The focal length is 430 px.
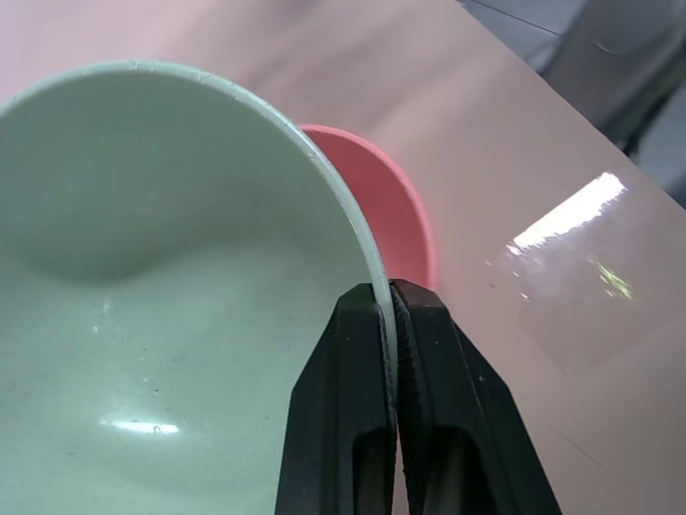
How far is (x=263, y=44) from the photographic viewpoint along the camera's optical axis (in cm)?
29.0

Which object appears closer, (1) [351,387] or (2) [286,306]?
(1) [351,387]

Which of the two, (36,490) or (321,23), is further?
(321,23)

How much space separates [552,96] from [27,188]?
0.22 metres

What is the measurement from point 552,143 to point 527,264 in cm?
6.2

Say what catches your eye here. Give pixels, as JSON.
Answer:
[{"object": "pink bowl", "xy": [391, 209]}]

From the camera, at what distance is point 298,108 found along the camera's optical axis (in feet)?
0.87

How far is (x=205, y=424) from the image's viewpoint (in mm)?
130

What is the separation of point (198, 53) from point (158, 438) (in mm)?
284

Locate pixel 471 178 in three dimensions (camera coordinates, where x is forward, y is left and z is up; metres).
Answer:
(0.214, -0.063, 0.041)

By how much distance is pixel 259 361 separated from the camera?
123 millimetres

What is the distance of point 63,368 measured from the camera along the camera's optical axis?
13.7 cm

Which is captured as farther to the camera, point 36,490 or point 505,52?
point 505,52

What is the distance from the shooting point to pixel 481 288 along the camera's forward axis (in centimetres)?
19.9

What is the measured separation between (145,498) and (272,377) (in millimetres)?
59

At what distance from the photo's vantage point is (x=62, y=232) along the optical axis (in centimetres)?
12.8

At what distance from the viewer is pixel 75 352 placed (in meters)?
0.14

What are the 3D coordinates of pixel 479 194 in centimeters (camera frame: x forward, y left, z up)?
(21.0, -6.7, 3.2)
